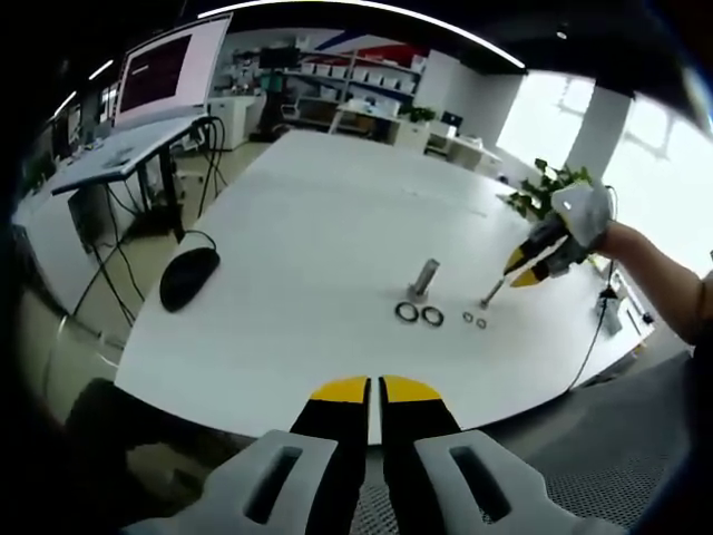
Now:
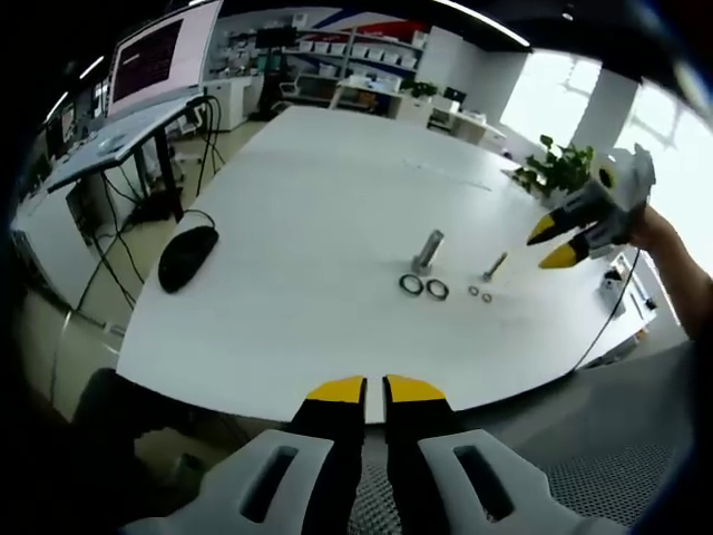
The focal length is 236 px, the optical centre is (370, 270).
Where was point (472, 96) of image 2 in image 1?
[469, 120]
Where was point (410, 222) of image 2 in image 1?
[406, 250]
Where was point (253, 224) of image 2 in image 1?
[253, 249]
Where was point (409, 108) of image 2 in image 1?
[407, 133]
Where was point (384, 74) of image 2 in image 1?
[383, 98]
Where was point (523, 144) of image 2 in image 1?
[518, 167]
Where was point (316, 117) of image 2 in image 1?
[316, 143]
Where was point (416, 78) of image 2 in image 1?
[414, 103]
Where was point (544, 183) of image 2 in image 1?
[538, 206]
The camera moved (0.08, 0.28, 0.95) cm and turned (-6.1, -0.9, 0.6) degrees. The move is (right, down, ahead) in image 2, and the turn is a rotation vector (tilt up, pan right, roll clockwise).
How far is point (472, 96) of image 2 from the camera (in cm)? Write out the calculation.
Match in image 1: (469, 120)
Lens distortion: too large to triangulate
Depth: about 375.2 cm
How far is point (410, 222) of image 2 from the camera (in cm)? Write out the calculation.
Match in image 1: (406, 250)
Lens distortion: small
Without the rotation = (406, 250) rotated by (6.1, 0.9, -0.6) degrees = (410, 224)
Parallax in y = 224 - 222 = 2 px, too small to triangulate
Depth: about 41.3 cm
